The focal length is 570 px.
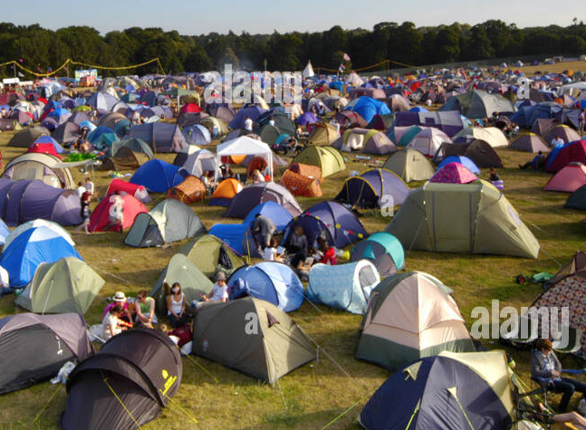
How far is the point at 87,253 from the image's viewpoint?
522 inches

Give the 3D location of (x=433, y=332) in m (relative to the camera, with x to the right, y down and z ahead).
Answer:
(1.98, 1.63, 8.71)

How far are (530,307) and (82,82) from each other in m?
61.8

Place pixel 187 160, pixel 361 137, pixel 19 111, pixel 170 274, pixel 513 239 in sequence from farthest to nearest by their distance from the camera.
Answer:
pixel 19 111 > pixel 361 137 > pixel 187 160 > pixel 513 239 > pixel 170 274

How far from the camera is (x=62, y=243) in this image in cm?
1151

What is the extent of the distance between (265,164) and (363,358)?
1084 cm

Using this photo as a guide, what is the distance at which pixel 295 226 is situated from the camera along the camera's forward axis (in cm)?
1271

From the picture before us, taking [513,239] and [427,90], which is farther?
[427,90]

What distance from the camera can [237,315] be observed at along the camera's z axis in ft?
28.6

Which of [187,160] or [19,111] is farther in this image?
[19,111]

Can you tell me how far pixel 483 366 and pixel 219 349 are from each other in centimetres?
373

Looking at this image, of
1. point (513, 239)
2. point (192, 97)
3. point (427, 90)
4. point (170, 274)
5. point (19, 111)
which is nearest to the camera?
point (170, 274)

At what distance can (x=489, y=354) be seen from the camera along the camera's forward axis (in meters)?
7.63

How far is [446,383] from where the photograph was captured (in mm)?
7101

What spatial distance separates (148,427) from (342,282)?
14.4 feet

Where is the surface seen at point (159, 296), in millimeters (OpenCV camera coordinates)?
(-2334, 1375, 10071)

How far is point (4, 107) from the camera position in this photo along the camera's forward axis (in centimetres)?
3840

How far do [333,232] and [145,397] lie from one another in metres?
6.44

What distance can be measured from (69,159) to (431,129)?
1522 cm

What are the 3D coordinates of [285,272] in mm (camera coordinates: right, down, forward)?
(-164, 1010, 10690)

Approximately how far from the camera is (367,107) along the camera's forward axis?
3245cm

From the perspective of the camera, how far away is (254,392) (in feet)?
27.5

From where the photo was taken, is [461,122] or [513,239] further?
[461,122]
